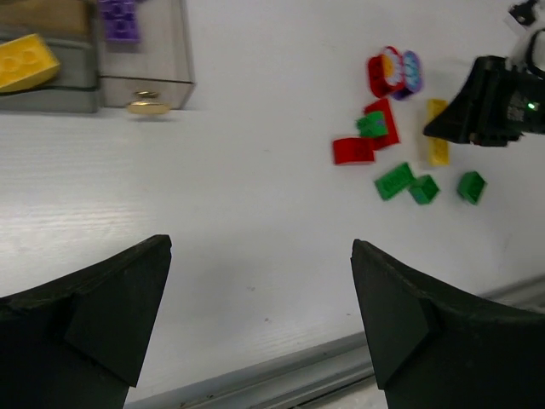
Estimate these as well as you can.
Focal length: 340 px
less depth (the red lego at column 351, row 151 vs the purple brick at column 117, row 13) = the purple brick
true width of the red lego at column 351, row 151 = 3 cm
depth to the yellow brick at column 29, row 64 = 28 cm
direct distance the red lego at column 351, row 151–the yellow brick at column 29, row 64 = 34 cm
